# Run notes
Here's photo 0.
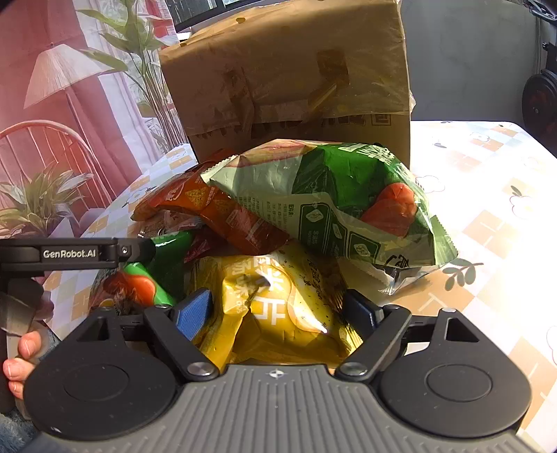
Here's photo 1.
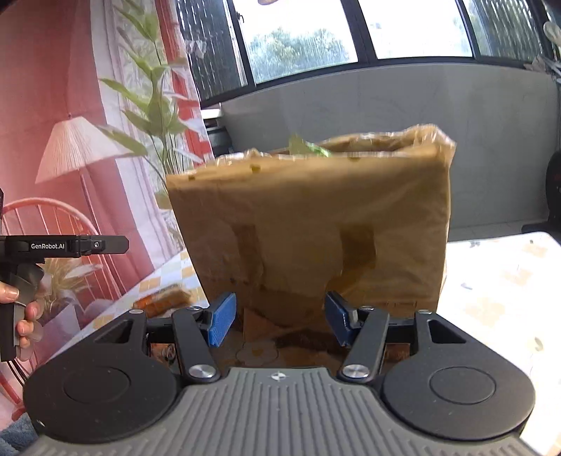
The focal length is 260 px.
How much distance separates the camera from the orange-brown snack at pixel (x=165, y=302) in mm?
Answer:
428
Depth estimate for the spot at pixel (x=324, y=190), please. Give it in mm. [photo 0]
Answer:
151
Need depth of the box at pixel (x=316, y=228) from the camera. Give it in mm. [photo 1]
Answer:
214
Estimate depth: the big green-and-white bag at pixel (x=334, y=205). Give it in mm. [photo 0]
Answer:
150
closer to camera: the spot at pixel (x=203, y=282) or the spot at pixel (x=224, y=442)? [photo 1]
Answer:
spot at pixel (x=224, y=442)
